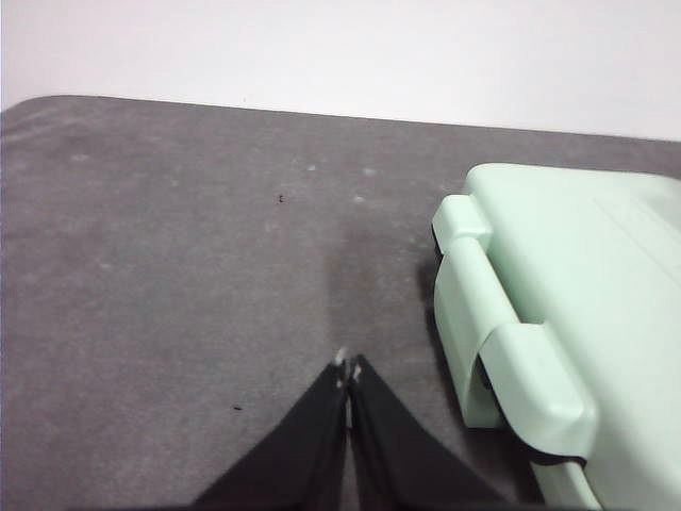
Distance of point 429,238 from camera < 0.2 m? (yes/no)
No.
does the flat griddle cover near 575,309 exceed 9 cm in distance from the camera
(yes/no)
Yes.
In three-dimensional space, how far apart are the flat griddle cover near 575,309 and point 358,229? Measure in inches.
About 9.4 in.
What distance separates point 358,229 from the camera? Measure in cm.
About 42.4 cm.
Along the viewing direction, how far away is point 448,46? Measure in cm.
About 65.5 cm.
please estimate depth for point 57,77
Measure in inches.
About 25.5 in.
